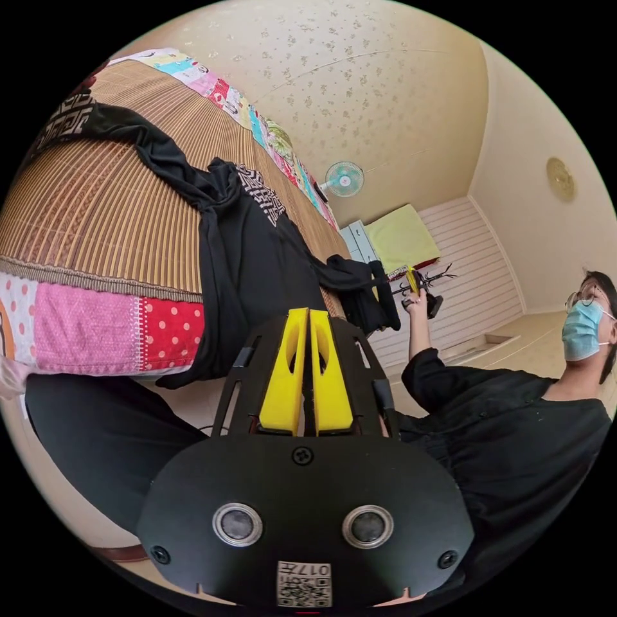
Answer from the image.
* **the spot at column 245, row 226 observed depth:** 34cm
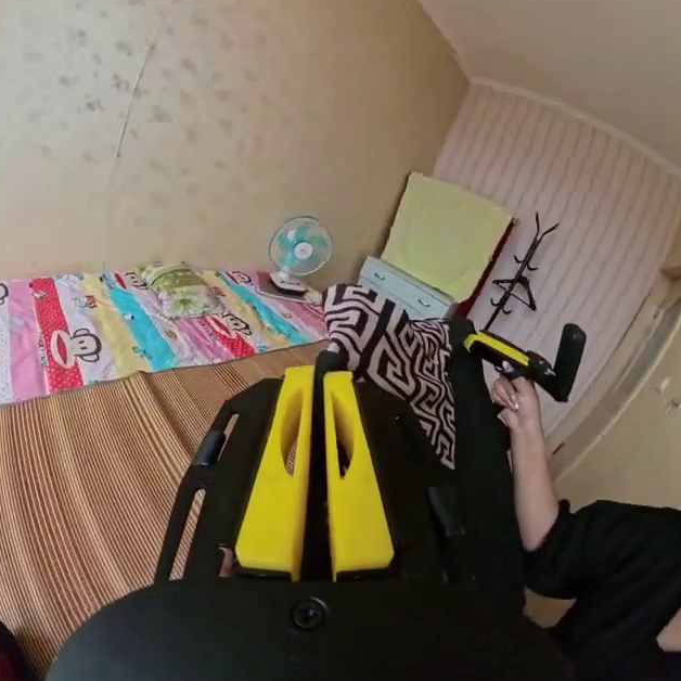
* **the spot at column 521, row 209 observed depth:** 246cm
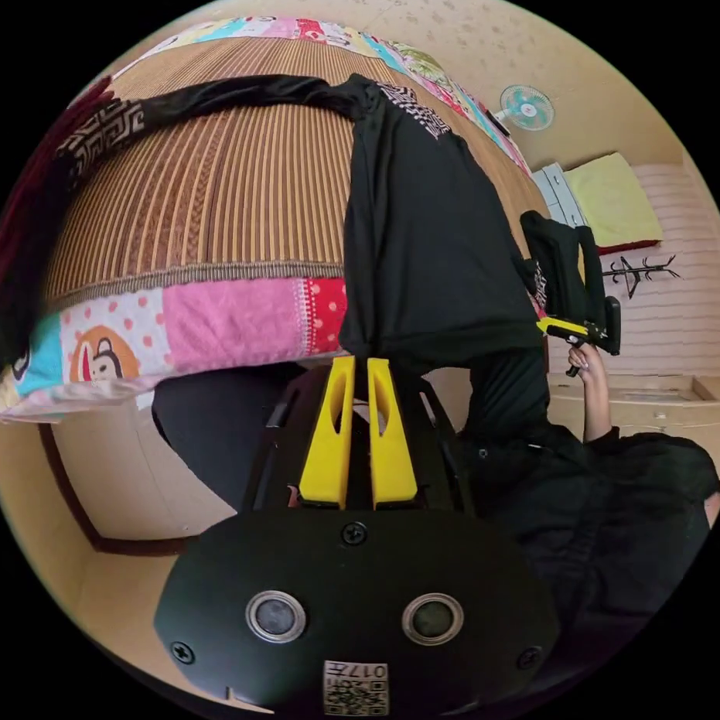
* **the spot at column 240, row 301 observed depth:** 17cm
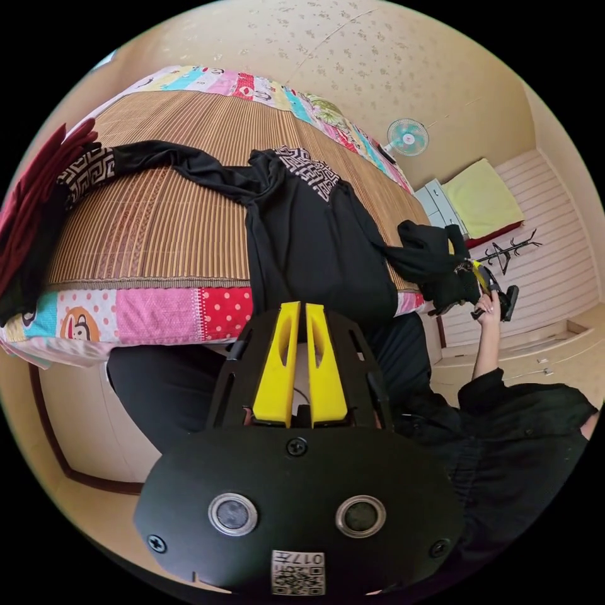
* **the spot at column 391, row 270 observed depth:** 55cm
